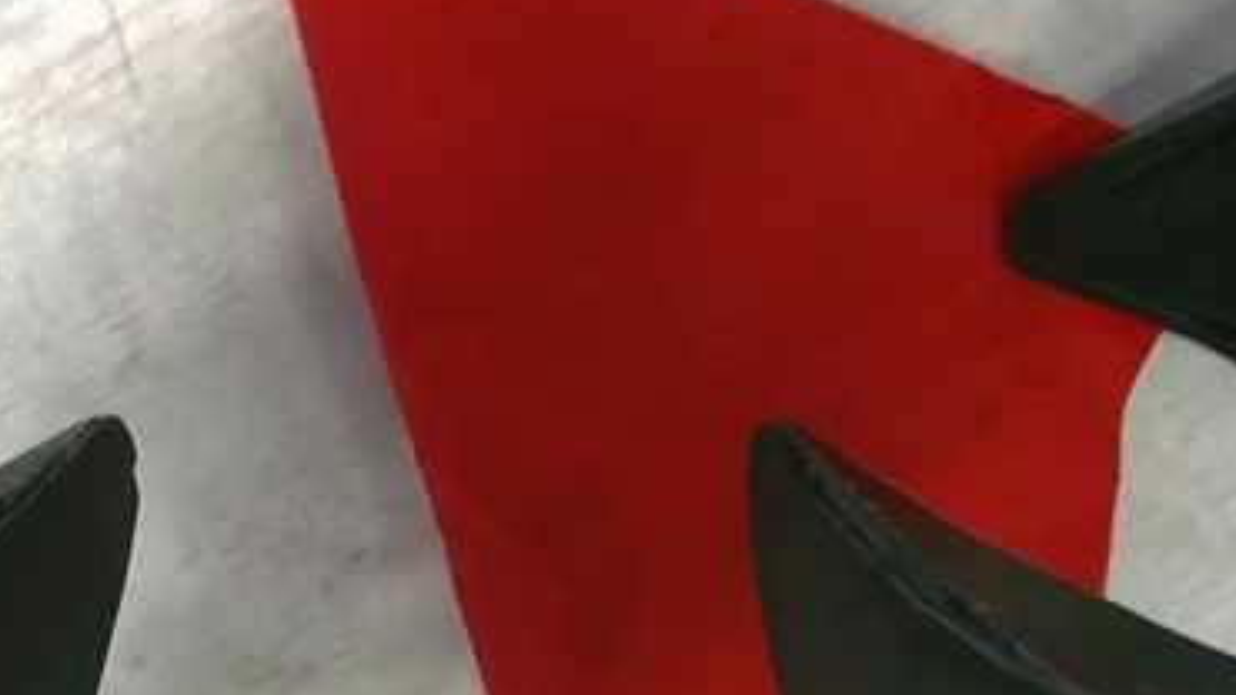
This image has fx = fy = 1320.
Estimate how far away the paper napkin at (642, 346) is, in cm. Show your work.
Real size ≈ 9.0 cm
Edges: (405, 414), (999, 245)
Apparent size = √((999 - 405)² + (414 - 245)²) = 618 px
Depth = focal length × real size / apparent size = 1320 × 9.0 / 618 = 19.2 cm
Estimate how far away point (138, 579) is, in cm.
19.2
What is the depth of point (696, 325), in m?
0.188
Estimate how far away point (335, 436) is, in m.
0.192
